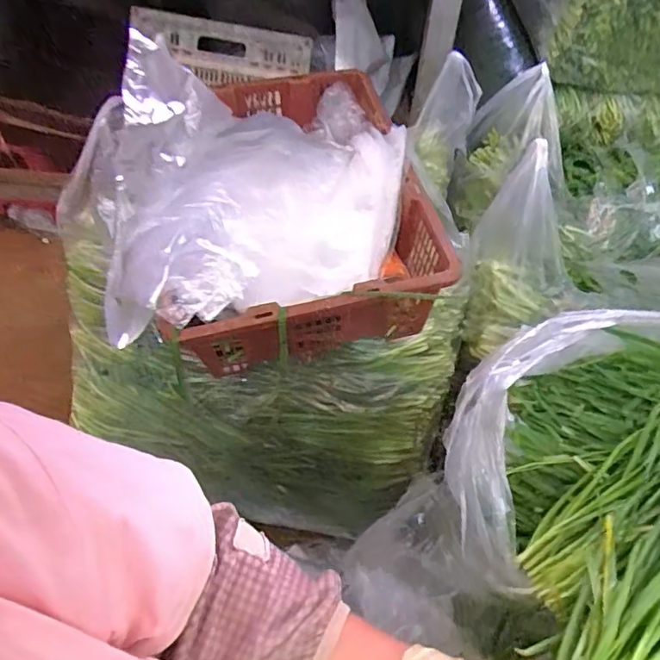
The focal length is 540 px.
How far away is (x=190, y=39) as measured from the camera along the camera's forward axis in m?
1.104

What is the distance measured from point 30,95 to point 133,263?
0.862m

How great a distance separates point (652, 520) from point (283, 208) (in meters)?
0.489

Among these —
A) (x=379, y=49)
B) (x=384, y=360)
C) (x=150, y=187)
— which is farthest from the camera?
(x=379, y=49)

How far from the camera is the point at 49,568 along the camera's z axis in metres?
0.210

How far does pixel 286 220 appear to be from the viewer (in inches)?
25.80

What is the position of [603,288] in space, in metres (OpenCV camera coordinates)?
(0.394, -0.060, 0.777)

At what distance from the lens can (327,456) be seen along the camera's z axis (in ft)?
2.606

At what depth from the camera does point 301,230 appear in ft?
2.219

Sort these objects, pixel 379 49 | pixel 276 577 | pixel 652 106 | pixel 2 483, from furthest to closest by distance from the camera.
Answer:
pixel 379 49 → pixel 652 106 → pixel 276 577 → pixel 2 483

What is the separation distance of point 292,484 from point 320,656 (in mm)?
479

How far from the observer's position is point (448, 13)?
34.73 inches

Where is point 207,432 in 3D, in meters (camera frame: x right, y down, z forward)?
(-0.184, 0.153, 0.811)

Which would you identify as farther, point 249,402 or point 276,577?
point 249,402

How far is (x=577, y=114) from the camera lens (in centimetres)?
105.6

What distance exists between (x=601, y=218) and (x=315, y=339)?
1.845 ft

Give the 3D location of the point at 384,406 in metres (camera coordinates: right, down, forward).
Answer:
(0.078, 0.108, 0.768)

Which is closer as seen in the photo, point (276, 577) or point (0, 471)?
point (0, 471)

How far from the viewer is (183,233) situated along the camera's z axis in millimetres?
590

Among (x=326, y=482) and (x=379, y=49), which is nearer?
(x=326, y=482)

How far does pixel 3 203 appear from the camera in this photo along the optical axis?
146.8 centimetres

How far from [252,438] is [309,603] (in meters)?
0.467

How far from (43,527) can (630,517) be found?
0.460 m
